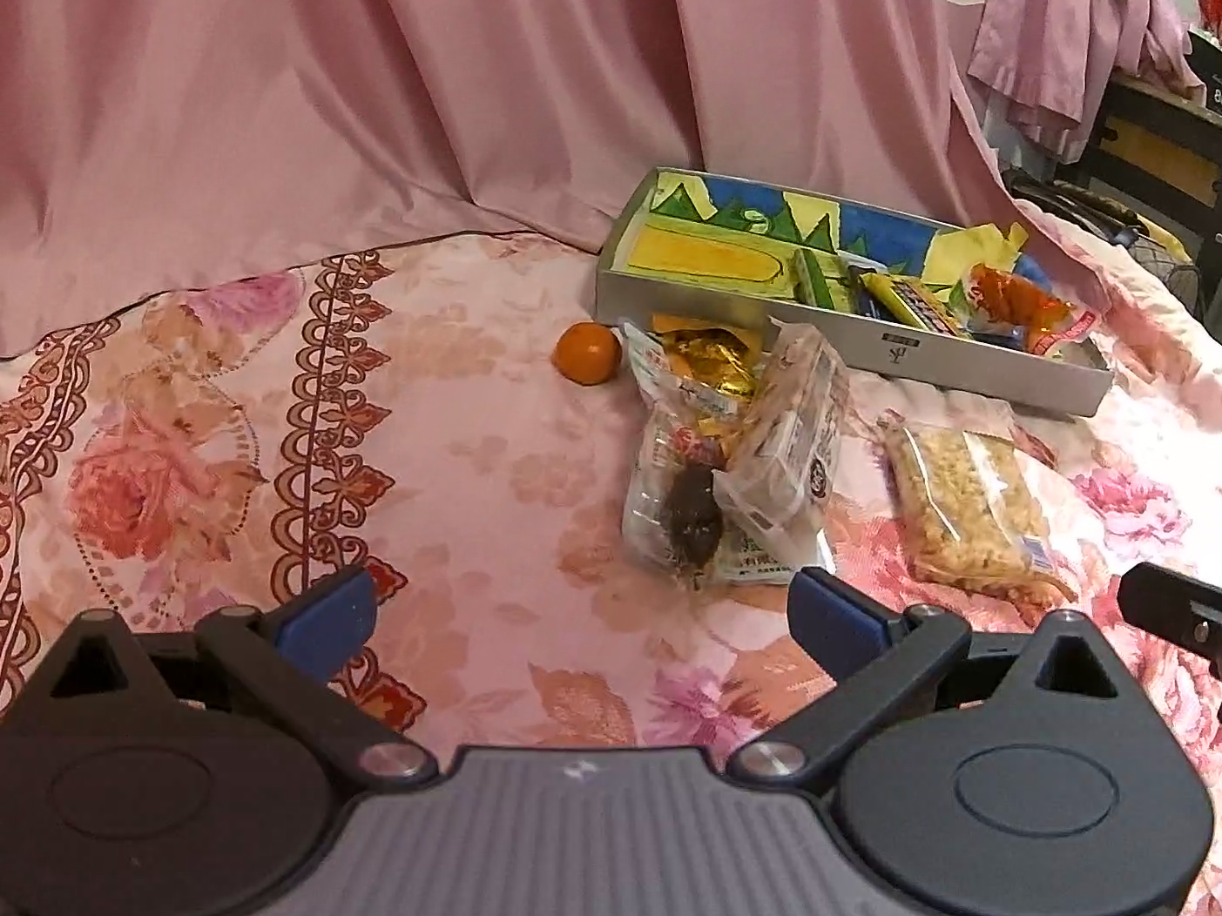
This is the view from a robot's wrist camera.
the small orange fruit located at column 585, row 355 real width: 33 mm
